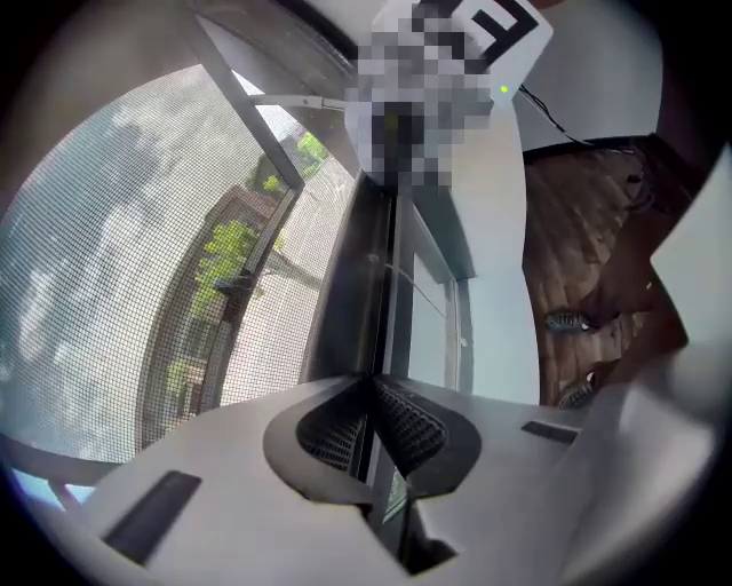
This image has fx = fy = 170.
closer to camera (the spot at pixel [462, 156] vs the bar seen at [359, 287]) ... the bar seen at [359, 287]
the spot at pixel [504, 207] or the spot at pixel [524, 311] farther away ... the spot at pixel [524, 311]
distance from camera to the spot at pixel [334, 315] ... 0.12m
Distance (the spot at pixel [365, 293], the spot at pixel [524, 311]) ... 0.92m
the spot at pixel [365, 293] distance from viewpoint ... 0.13m
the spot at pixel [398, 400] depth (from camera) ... 0.07m
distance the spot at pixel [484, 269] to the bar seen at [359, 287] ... 0.89m
